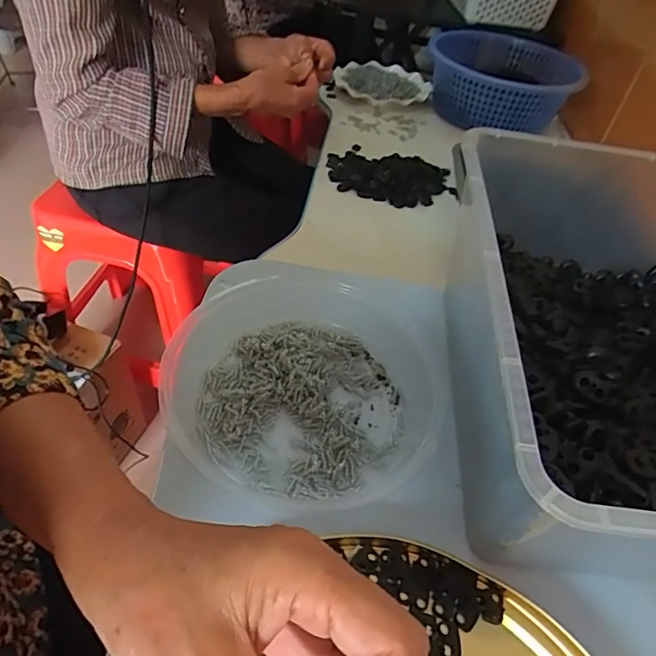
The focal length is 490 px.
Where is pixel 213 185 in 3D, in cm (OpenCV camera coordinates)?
(-18.3, -22.7, 78.7)

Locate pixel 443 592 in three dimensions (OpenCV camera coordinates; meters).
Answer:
(0.068, 0.156, 0.292)

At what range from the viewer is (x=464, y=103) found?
865 mm

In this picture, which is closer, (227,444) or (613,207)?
(227,444)

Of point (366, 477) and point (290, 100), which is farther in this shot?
point (290, 100)

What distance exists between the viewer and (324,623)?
168 mm

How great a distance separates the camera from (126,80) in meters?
0.661

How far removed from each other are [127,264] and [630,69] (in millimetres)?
896

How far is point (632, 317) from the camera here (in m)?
0.408

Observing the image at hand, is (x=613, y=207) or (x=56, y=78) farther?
(x=56, y=78)

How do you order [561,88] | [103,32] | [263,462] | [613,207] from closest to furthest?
[263,462] < [613,207] < [103,32] < [561,88]

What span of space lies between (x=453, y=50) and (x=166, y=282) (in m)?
0.707

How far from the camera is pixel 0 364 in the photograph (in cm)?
26.9

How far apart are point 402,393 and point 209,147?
63.8 cm

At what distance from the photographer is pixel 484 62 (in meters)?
0.997

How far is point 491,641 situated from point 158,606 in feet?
0.675

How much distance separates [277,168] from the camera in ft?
2.834

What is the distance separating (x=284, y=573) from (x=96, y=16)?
0.712 m

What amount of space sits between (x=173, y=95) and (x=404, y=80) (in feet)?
1.498

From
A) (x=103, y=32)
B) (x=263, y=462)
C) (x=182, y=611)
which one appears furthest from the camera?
(x=103, y=32)

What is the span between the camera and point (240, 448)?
33.7 centimetres

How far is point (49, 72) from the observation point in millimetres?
642

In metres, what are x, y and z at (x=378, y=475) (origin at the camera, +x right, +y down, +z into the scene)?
(0.035, 0.101, 0.339)
